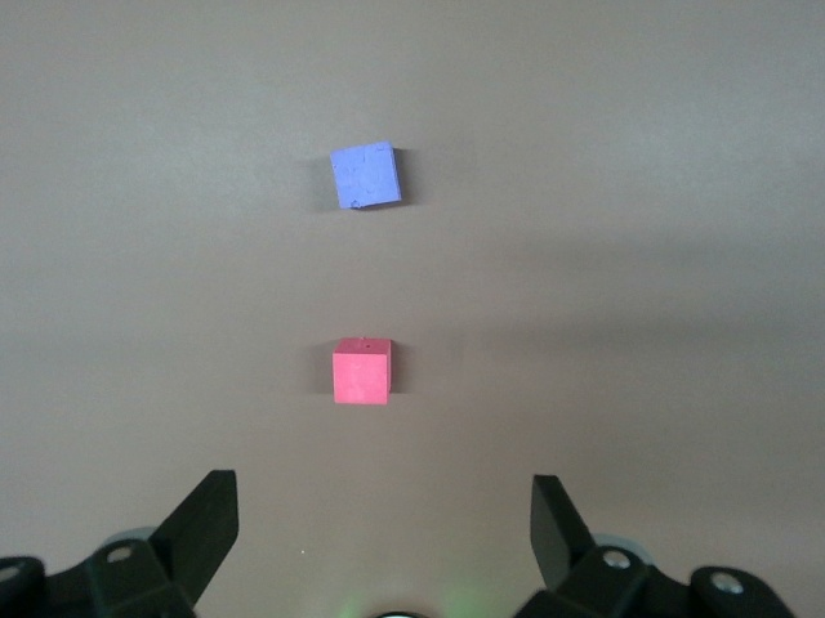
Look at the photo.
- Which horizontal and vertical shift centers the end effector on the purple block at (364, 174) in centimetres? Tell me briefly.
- Just 4 cm to the left and 17 cm up.
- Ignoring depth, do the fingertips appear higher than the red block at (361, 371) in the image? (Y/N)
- N.
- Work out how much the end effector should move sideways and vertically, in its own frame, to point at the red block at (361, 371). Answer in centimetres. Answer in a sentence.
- Aligning the claw with the red block at (361, 371) in the gripper frame takes 5 cm to the left and 4 cm down.
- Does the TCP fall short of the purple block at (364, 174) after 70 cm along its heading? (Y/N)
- N
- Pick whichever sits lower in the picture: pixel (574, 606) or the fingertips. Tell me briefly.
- Pixel (574, 606) is lower in the picture.
